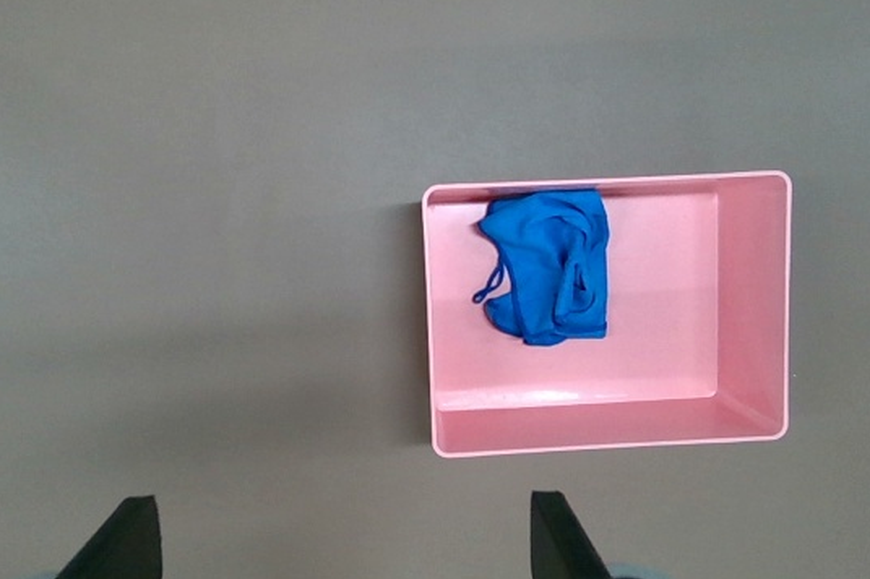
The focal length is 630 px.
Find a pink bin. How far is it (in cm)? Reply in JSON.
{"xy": [594, 425], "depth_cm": 61.6}
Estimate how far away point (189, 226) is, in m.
0.643
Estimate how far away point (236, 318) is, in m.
0.653
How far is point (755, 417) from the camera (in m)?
0.601
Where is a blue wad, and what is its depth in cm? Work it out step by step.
Location: (554, 289)
Edge pixels: (539, 346), (541, 192)
Apparent span = √((541 - 539)² + (346 - 192)²) = 154 px
Actual span ≈ 15.5 cm
Depth = focal length × actual span / apparent span = 630 × 15.5 / 154 = 63.4 cm
